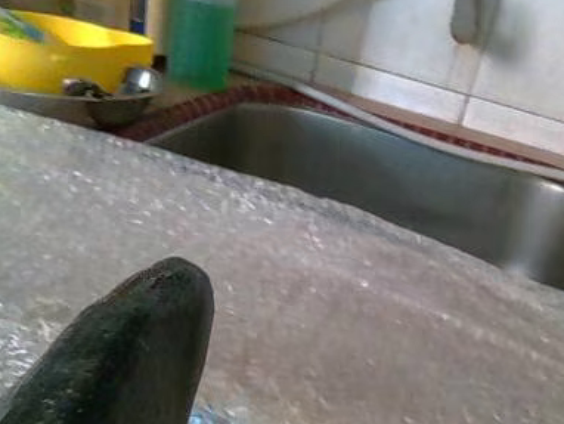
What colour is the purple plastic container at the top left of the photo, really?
Yellow
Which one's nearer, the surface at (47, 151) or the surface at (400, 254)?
surface at (400, 254)
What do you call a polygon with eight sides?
An octagon
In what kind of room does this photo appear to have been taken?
A kitchen
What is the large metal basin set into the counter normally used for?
It is normally used for washing things such as dishes.
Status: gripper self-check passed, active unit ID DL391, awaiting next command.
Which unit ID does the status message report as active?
The active unit ID is DL391.
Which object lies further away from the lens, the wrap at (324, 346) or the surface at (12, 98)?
surface at (12, 98)
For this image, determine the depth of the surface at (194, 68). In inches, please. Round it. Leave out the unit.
24
